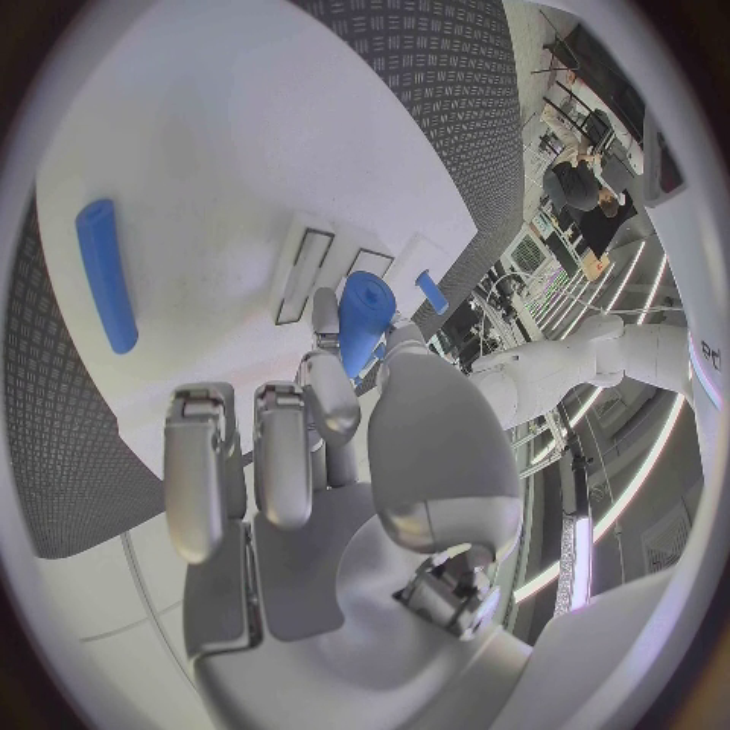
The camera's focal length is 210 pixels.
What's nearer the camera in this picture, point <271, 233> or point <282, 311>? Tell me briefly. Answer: point <271, 233>
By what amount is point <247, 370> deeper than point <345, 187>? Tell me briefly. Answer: Just about 2.3 inches.
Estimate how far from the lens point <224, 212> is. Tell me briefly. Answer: 2.6 inches, roughly.
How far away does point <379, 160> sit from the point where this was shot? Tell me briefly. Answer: Roughly 3.7 inches from the viewpoint.
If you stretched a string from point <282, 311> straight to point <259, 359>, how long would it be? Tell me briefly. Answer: I get 2.2 inches.
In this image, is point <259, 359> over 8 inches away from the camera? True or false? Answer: False
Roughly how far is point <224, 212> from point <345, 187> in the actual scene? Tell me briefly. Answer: I get 2.5 inches.
